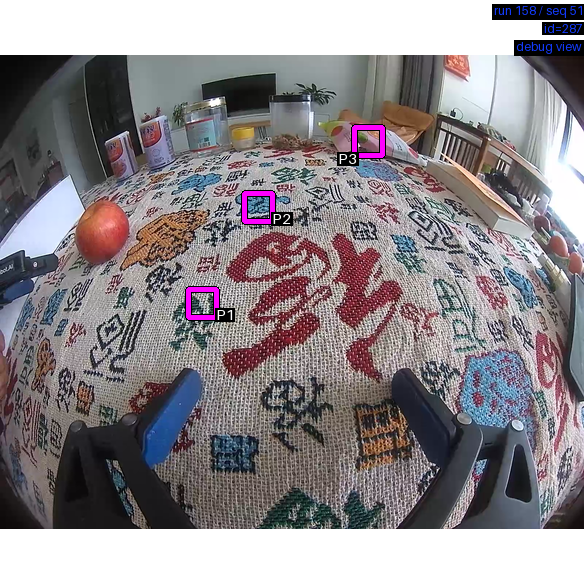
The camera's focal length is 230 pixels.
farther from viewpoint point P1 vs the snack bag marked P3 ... The snack bag marked P3
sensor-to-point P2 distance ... 21 cm
